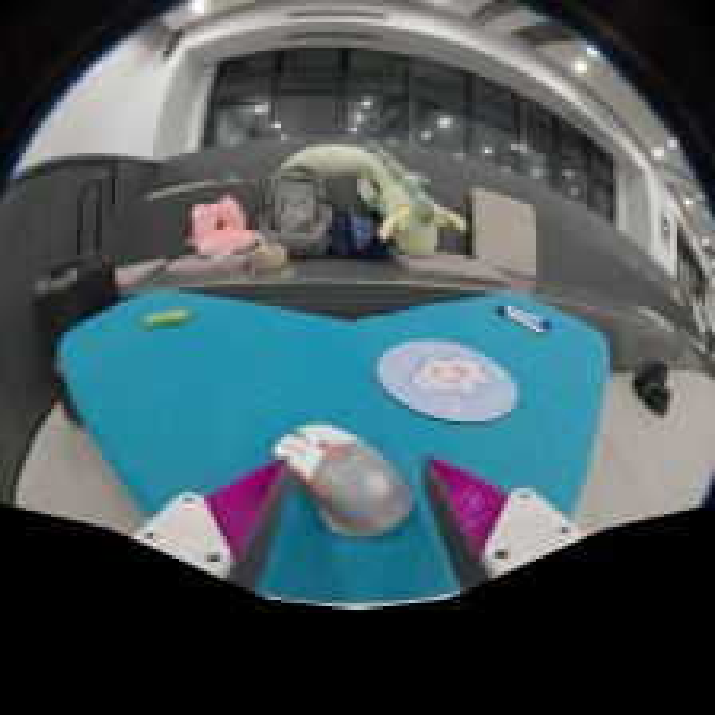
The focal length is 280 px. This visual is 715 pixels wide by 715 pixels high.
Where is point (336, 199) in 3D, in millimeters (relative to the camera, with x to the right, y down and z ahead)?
(-103, -759, 1198)

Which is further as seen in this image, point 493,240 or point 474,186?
point 474,186

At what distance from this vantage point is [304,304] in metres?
0.848

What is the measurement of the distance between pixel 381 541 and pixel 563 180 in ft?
14.585

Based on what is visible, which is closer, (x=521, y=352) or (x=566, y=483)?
(x=566, y=483)

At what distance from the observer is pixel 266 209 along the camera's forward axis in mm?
1066

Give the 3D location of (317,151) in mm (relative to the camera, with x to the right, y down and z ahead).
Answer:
(-215, -1091, 1180)

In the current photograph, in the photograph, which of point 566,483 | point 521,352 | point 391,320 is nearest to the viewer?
point 566,483

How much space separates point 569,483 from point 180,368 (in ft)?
1.700

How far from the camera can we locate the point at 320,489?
0.183 meters

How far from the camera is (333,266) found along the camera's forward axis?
103.6cm

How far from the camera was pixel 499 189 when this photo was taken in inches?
67.19

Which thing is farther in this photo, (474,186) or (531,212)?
(474,186)

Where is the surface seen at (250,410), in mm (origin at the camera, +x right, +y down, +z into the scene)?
(-119, 59, 291)

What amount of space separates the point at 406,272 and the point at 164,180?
1949 millimetres

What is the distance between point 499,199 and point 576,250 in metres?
0.807

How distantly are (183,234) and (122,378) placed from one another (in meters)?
1.231

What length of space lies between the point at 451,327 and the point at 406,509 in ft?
1.417

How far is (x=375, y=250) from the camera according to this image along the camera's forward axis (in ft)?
4.174

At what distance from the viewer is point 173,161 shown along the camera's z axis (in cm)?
130.2

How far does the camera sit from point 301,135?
2111 millimetres

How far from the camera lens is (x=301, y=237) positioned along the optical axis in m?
1.090

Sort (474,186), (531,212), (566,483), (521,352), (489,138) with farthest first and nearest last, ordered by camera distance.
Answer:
(489,138) → (474,186) → (531,212) → (521,352) → (566,483)
